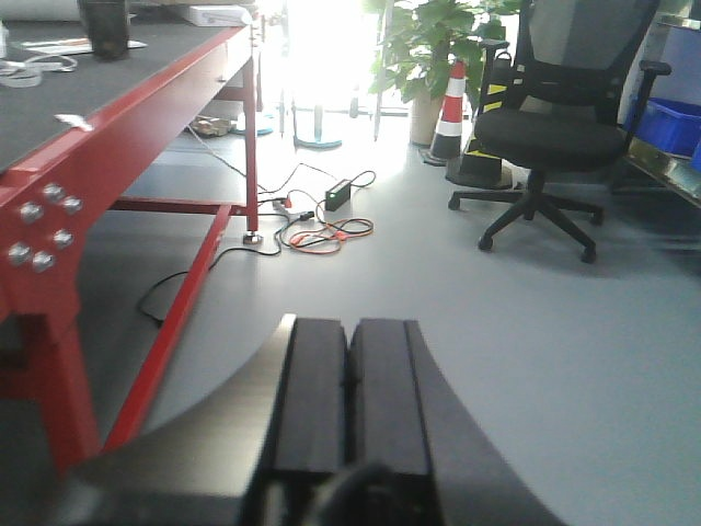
I'd like to know the distance between the spot at pixel [108, 76] and the spot at pixel [424, 209]. I need it in metres.
~1.747m.

depth of the spot at pixel [60, 373]
I need it in metres.
~0.586m.

What's the distance to the spot at pixel [108, 76] from the camera position? I need it in metres.
~0.854m.

